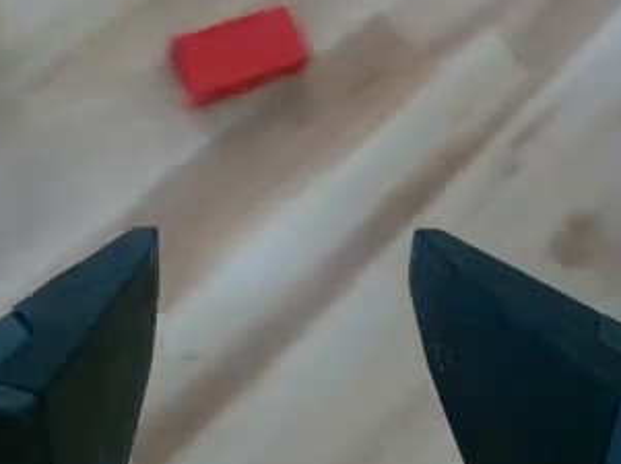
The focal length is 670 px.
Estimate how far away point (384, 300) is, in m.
0.299
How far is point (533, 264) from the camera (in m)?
0.324
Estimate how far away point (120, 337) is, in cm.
8.0
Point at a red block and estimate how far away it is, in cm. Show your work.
Pixel: (234, 56)
Opposite edges: (178, 74), (299, 34)
Span in pixels = sqrt((299 - 178)**2 + (74 - 34)**2) = 127 px
True span ~ 6.2 cm
Distance from the camera = focal length * true span / span in pixels = 670 * 6.2 / 127 = 32.7 cm
